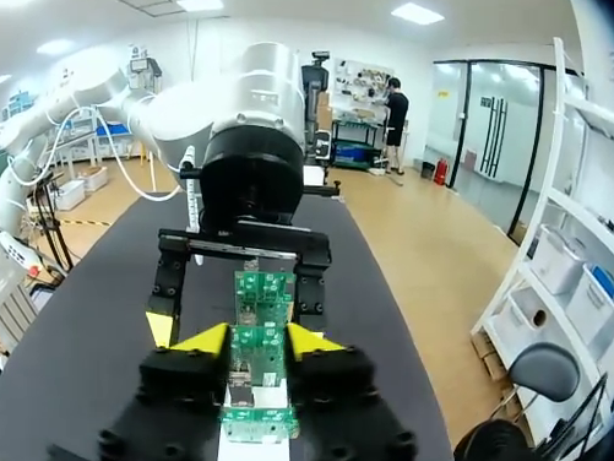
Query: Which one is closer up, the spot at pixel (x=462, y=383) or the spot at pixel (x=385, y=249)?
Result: spot at pixel (x=462, y=383)
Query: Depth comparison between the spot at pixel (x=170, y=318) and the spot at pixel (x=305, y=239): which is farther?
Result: spot at pixel (x=305, y=239)
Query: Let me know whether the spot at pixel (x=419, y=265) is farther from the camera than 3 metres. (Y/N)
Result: N
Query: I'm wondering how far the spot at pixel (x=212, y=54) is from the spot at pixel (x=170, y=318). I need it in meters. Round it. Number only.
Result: 4.2
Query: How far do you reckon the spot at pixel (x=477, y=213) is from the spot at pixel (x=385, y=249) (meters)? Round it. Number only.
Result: 2.1
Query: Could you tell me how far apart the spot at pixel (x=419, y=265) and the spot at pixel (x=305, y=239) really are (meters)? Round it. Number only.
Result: 1.9
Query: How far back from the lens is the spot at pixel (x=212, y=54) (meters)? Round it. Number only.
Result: 3.1
